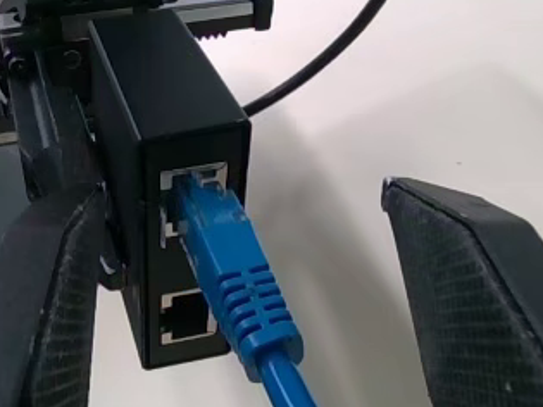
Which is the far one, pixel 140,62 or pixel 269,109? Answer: pixel 269,109
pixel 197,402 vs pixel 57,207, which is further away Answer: pixel 197,402
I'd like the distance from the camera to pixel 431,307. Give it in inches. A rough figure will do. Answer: about 4 inches
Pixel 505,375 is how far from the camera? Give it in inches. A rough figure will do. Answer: about 3 inches
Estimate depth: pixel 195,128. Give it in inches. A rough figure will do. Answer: about 4 inches
